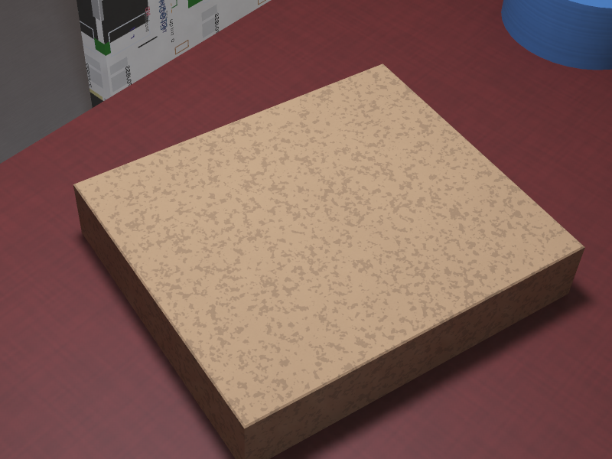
- Tell me which of the box seen at [321, 255] and point [206, 117] sits nearer to the lens.
- That would be the box seen at [321, 255].
- Tell me which of point [216, 99] and point [203, 157] sits nearer to the lens.
- That would be point [203, 157].
- Tell me which of point [99, 258] and point [349, 346] sits nearer to the lens.
- That would be point [349, 346].
